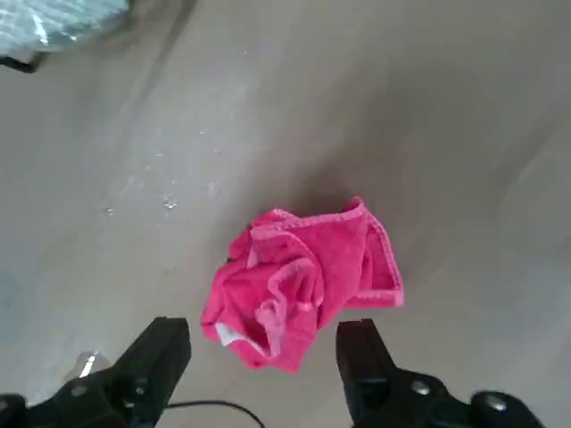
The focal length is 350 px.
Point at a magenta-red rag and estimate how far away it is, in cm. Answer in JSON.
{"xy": [296, 269], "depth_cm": 20.7}
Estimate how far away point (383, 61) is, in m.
0.200
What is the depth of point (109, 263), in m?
0.250
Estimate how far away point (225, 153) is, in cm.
22.0
